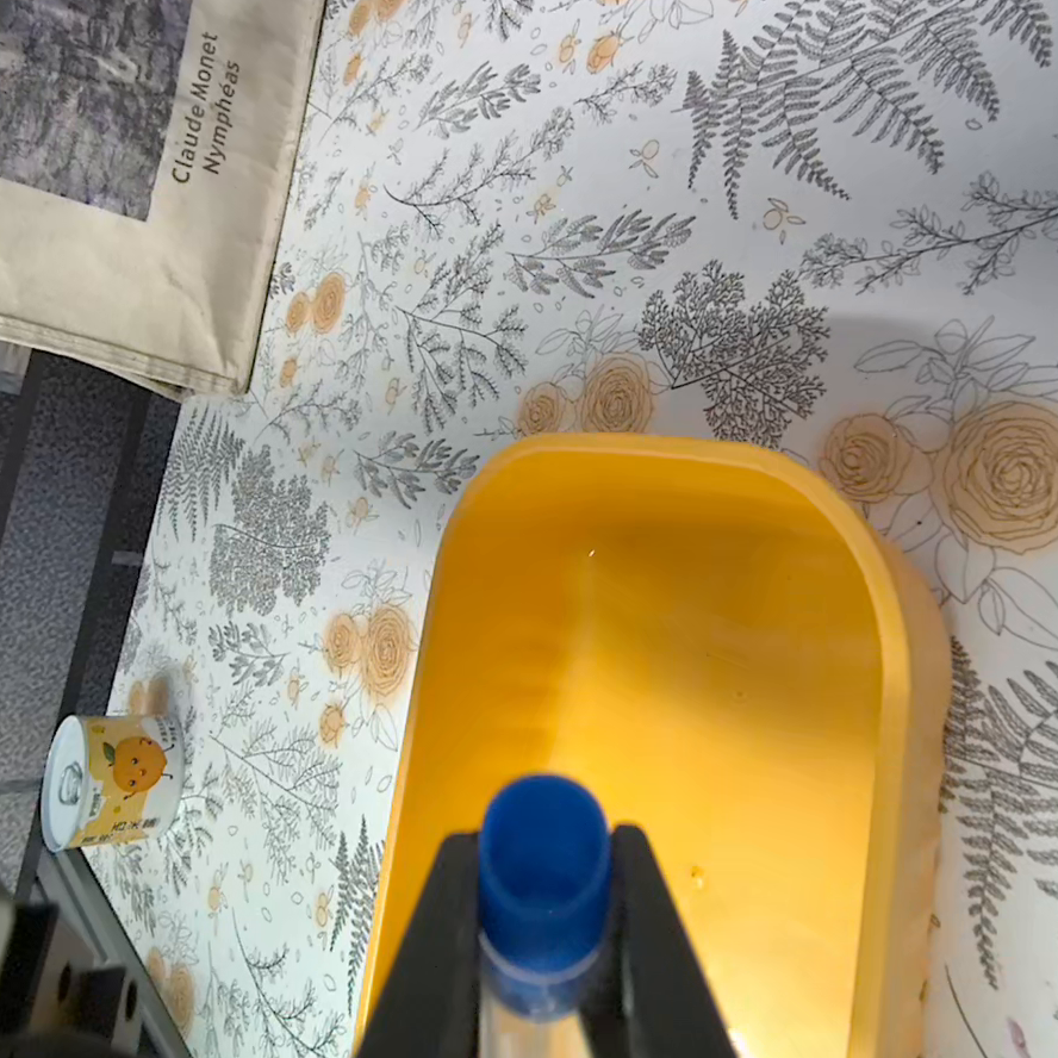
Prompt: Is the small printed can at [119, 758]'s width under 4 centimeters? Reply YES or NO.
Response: NO

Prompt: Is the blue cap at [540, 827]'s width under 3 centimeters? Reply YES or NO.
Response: YES

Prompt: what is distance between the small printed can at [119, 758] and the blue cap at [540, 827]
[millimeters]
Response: 518 millimeters

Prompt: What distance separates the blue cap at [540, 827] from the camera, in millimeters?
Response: 84 millimeters

